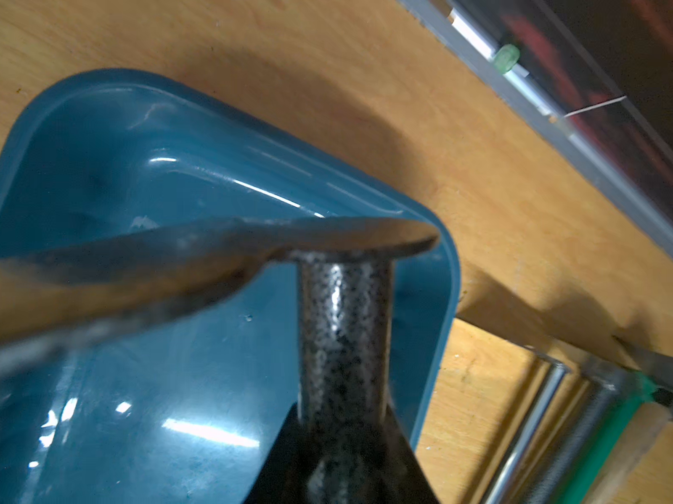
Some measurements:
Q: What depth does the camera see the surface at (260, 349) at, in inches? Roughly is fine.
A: 9 inches
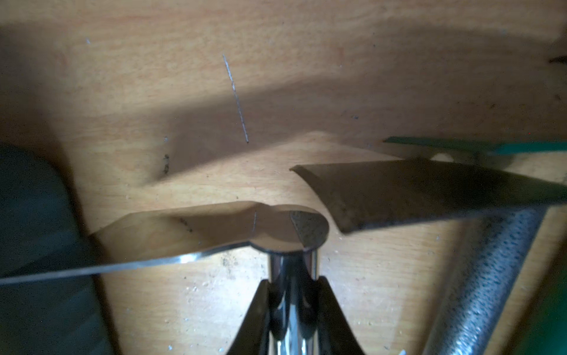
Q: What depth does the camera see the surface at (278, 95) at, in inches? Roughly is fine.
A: 5 inches
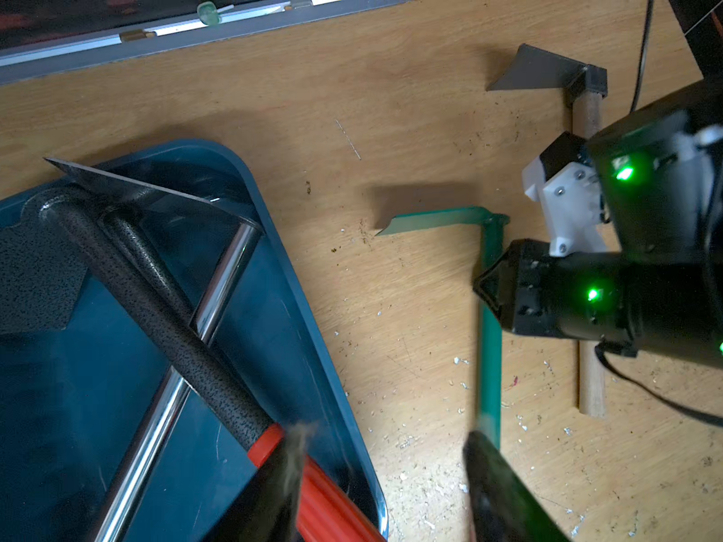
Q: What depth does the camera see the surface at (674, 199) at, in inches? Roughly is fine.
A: 5 inches
